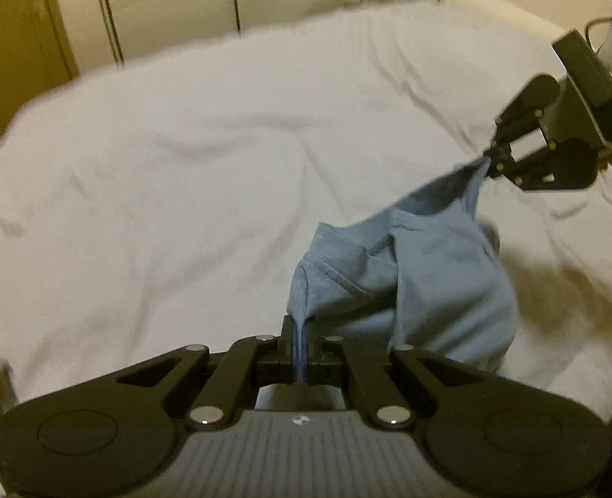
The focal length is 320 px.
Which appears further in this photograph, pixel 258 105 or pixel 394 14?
pixel 394 14

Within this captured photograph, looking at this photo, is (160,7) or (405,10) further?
(160,7)

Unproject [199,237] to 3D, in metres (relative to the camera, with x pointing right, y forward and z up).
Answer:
(-0.140, 0.399, 0.015)

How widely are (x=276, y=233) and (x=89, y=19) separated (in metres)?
2.348

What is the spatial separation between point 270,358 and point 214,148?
0.473 meters

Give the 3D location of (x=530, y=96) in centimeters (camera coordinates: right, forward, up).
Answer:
(23.8, 24.3, 16.2)

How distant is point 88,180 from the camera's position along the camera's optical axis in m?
0.454

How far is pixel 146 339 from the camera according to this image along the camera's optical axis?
317 millimetres

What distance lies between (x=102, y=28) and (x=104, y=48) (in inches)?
6.50

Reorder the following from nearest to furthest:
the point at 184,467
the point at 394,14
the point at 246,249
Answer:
1. the point at 184,467
2. the point at 246,249
3. the point at 394,14

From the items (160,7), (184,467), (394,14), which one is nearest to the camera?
(184,467)

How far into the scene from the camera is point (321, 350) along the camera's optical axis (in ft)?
0.351

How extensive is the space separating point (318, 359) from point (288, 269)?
0.270 meters

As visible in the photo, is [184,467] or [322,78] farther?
[322,78]

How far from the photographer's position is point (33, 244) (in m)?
0.380

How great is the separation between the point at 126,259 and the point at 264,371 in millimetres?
369

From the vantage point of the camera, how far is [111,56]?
165.1 centimetres

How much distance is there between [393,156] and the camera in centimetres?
49.2

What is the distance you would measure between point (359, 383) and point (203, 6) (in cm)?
250.5

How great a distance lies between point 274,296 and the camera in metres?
0.347

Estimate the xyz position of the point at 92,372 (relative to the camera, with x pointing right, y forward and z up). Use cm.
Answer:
(-25.0, 28.6, -14.4)

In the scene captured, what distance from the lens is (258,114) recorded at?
546 millimetres

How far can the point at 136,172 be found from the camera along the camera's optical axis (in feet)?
1.552
